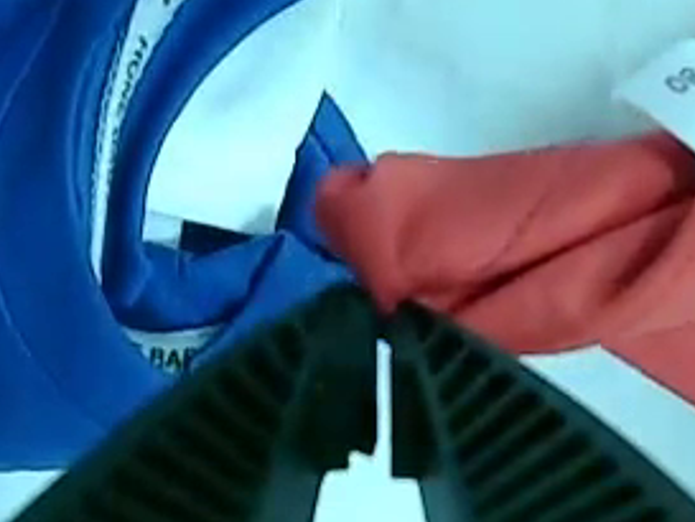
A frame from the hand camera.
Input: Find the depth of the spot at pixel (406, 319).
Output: The spot at pixel (406, 319) sits about 133 millimetres away.
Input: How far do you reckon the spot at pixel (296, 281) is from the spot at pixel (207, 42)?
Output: Looks like 45 millimetres.
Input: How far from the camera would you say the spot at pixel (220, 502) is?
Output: Close to 100 millimetres.
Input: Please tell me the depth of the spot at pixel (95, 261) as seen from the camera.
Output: 188 millimetres, roughly.
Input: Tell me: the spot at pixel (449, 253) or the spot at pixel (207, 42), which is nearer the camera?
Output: The spot at pixel (449, 253), it seems.
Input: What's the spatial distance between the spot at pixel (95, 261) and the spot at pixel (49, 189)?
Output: Best guess: 14 millimetres.
